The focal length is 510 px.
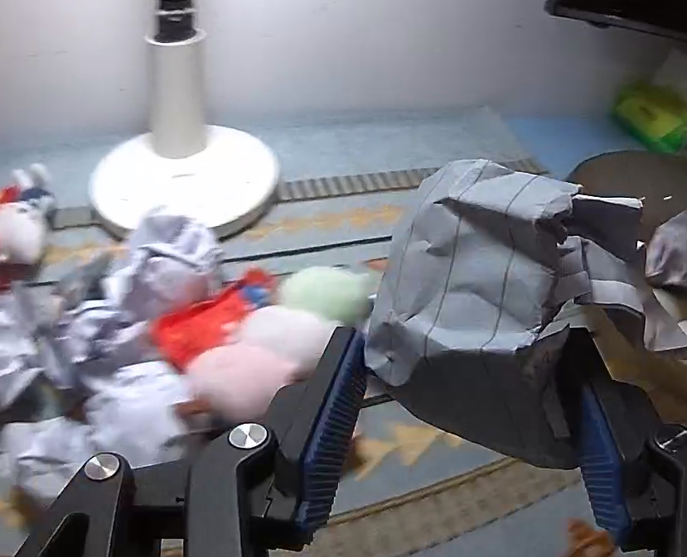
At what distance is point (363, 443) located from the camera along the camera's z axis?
0.26 metres

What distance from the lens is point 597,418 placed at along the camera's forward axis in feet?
0.26

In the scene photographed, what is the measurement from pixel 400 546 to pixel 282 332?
0.12 m

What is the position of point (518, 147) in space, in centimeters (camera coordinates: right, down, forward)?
(17.9, -13.5, 49.3)

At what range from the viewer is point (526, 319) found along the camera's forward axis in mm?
95

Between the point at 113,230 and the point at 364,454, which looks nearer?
the point at 364,454

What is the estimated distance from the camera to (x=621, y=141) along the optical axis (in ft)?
1.79

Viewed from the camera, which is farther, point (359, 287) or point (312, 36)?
point (312, 36)

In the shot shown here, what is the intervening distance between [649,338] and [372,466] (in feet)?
0.59

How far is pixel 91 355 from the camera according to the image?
0.777 feet

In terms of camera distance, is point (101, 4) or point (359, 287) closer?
point (359, 287)

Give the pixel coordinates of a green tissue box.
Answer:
(660, 117)

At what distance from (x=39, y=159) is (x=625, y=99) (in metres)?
0.69

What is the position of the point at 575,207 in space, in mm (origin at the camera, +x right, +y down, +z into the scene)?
(46, -14, 94)

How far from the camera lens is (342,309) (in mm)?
264

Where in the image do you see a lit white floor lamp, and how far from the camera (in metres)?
(184, 4), 0.333 metres

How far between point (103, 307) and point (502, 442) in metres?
0.21

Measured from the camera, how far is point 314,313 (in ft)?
0.86

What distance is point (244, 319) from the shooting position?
280 millimetres
